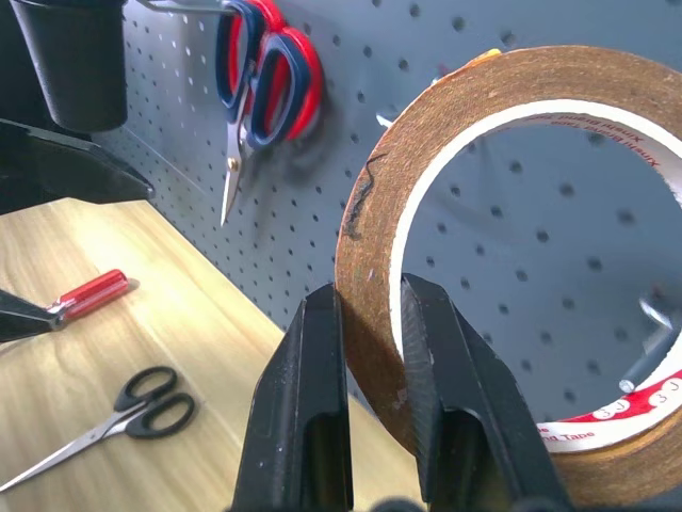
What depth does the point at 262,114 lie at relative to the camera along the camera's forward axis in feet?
0.895

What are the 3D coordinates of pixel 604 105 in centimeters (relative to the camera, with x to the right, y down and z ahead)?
(6.4, -3.6, 9.8)

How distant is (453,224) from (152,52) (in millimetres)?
327

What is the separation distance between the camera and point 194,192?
0.437 meters

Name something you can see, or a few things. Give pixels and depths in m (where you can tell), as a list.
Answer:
- small bare hook [649,357]
- red-handled screwdriver [91,293]: 0.415 m

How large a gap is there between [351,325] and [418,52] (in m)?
0.160

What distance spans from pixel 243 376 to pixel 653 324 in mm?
305

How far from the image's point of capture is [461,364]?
6.9 cm

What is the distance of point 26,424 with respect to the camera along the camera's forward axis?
0.325 m

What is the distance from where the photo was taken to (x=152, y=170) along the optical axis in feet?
1.624

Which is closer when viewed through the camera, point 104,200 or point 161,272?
point 104,200

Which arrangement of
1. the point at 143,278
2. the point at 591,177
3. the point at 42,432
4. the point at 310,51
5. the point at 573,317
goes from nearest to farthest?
1. the point at 591,177
2. the point at 573,317
3. the point at 310,51
4. the point at 42,432
5. the point at 143,278

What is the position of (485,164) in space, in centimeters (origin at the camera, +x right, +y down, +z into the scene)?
(7.2, -4.3, 20.1)

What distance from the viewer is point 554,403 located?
0.749 ft

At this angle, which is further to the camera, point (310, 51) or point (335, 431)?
point (310, 51)

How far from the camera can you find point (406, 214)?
9.9 centimetres

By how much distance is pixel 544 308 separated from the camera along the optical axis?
0.210 meters

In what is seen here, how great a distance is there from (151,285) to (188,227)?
3.15 inches
